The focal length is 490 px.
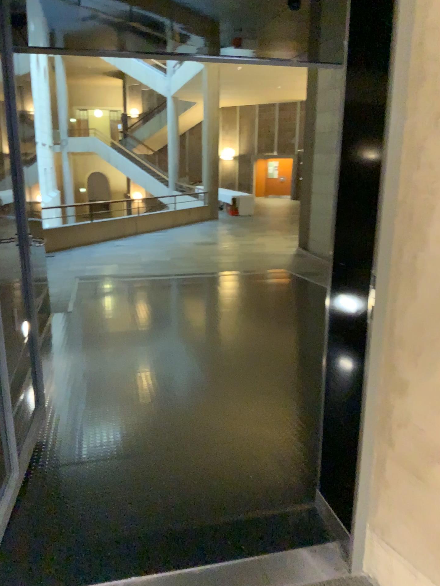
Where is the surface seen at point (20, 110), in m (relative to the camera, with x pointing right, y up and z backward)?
(-1.01, 0.93, -2.50)

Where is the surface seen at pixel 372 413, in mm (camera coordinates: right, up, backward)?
(511, -404, -1665)

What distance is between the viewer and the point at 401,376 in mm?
1526

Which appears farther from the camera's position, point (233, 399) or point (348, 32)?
point (233, 399)

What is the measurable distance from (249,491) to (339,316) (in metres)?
0.99

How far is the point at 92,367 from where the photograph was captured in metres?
3.89

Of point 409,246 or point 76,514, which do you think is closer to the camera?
point 409,246

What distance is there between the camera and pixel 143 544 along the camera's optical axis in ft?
6.36

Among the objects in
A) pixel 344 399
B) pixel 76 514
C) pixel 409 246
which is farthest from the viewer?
pixel 76 514

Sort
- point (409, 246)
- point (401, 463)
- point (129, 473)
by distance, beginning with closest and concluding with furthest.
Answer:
point (409, 246)
point (401, 463)
point (129, 473)

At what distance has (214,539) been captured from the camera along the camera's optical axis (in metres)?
1.97

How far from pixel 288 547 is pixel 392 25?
1837mm

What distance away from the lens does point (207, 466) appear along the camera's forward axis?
249 cm

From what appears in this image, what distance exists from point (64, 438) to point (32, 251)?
106 centimetres

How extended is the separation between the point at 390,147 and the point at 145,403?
2325mm

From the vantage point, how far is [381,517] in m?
1.70

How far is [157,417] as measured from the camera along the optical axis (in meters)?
3.01

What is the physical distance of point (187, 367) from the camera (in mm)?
3812

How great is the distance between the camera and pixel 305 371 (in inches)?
144

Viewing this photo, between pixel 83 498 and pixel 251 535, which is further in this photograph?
pixel 83 498

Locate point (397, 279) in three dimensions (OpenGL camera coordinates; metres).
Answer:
(0.54, 0.04, -1.50)

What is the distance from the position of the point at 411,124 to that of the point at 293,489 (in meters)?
1.66

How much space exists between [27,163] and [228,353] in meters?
2.15
